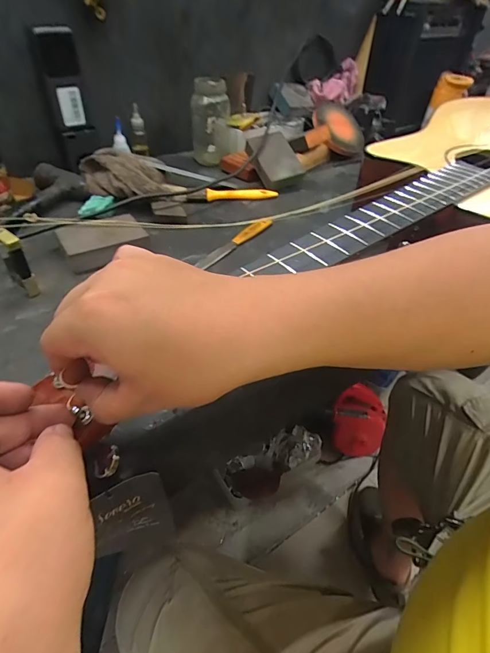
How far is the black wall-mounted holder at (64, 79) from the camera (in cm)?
56.7
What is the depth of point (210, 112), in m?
0.681
